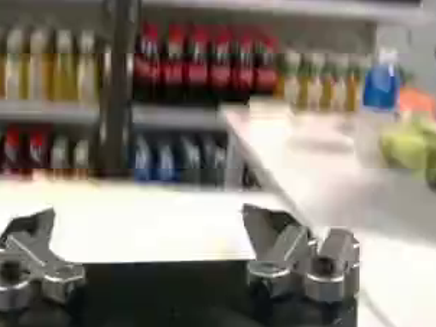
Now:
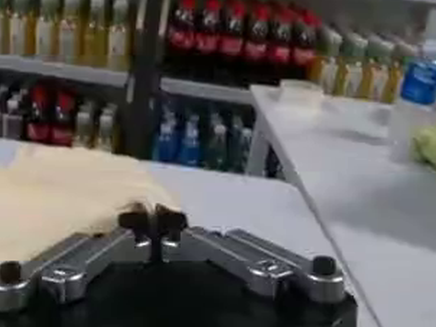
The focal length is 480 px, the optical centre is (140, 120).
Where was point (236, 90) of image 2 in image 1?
[204, 116]
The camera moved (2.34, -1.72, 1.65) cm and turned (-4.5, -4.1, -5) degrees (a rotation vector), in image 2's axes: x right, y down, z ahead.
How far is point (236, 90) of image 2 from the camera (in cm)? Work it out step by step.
Match in image 1: (204, 116)
Lens distortion: small
Corrected for the turn = (204, 116) rotated by (4.5, 4.1, 5) degrees = (241, 85)
Shift in x = 241 - 236 = 5 px, too small to triangulate
Depth by eye ≈ 136.7 cm
